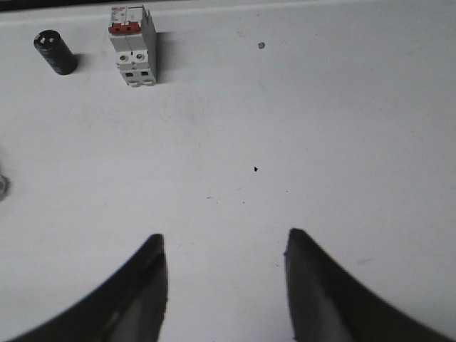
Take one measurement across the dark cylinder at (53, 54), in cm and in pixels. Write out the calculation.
True size ≈ 2.8 cm
Opposite edges: (46, 60), (66, 44)
Apparent size = √((66 − 46)² + (60 − 44)²) = 26 px
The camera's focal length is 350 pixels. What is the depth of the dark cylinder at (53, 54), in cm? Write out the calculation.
Depth = focal length × true size ÷ apparent size = 350 × 2.8 ÷ 26 = 37.7 cm
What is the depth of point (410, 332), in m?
0.06
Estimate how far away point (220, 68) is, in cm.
43.2
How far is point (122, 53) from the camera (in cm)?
38.9
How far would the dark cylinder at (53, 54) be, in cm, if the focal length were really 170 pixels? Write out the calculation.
Depth = focal length × true size ÷ apparent size = 170 × 2.8 ÷ 26 = 18.3 cm
